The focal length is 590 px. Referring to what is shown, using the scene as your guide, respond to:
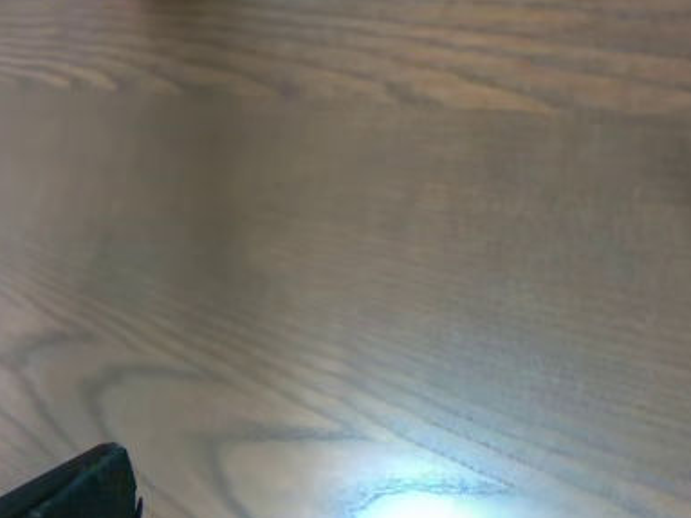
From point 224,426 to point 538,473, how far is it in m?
0.18

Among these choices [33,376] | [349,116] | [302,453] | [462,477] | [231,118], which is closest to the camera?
[462,477]

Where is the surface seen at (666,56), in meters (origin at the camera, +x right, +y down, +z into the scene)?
(0.149, -0.094, 0.258)

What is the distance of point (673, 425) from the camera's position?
0.735 feet

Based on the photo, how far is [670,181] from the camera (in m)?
0.25

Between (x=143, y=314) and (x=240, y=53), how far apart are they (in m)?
0.19

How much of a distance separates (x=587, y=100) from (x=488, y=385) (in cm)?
14.5

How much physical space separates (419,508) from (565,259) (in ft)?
0.45

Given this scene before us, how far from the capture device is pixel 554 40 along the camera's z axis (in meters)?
0.29

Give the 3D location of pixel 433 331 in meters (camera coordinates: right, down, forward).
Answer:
(0.045, 0.036, 0.289)

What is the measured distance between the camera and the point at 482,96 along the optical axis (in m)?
0.30

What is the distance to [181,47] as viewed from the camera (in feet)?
1.44

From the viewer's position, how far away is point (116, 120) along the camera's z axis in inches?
18.11

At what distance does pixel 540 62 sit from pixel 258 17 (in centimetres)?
20.3

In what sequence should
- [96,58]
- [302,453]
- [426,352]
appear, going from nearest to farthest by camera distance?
[426,352], [302,453], [96,58]

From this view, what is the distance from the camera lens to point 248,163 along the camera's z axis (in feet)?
1.25

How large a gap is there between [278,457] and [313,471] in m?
0.02

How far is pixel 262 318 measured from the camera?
1.139ft

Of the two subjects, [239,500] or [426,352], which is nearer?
[426,352]

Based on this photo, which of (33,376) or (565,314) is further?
(33,376)

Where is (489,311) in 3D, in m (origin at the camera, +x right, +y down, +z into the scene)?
(0.070, 0.025, 0.276)

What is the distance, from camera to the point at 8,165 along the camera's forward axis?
20.60 inches

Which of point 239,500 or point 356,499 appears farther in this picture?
point 239,500
